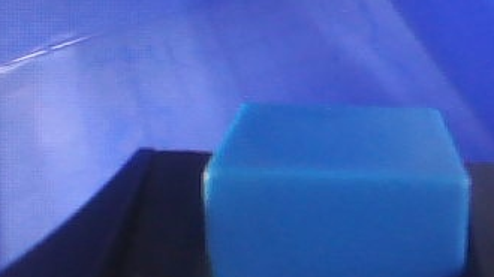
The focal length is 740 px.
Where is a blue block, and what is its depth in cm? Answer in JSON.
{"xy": [336, 204], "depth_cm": 9.1}
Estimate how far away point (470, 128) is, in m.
0.418
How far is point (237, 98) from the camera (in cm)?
45.9
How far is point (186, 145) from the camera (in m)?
0.435
